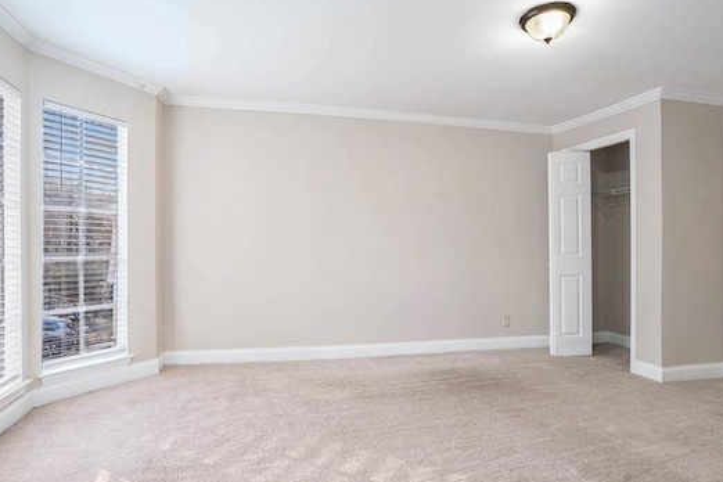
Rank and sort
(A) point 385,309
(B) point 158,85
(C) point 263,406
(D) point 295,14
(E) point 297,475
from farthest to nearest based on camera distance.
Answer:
(A) point 385,309 → (B) point 158,85 → (C) point 263,406 → (D) point 295,14 → (E) point 297,475

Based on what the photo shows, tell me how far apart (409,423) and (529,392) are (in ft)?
3.92

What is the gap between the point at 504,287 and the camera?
5055mm

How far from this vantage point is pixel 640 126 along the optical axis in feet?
13.6

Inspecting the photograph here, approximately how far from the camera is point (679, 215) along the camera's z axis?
3987 millimetres

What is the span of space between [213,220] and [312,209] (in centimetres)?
97

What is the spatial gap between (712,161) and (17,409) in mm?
5856

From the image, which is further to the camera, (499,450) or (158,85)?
(158,85)

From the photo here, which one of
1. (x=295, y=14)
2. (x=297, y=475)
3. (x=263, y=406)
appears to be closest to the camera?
(x=297, y=475)

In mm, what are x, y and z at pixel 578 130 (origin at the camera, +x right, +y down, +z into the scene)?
(2368, -1204, 4909)

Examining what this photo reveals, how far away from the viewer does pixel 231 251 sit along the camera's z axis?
432cm

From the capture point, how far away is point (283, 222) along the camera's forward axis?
4442 mm

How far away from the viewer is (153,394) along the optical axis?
11.2 feet

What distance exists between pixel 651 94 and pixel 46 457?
17.0ft

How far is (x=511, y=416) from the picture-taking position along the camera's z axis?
3065 mm

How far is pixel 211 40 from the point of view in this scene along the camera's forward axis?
3.02 meters

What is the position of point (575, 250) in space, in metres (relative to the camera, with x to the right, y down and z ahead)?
(2.30, 0.10, 4.82)

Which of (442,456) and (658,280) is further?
(658,280)

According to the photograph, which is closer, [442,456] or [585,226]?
[442,456]

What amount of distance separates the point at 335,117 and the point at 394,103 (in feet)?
2.06

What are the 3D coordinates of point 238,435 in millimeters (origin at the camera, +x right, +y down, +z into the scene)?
(-758, 1201, 2714)

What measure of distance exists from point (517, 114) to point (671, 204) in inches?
65.6

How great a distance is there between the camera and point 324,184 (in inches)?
179
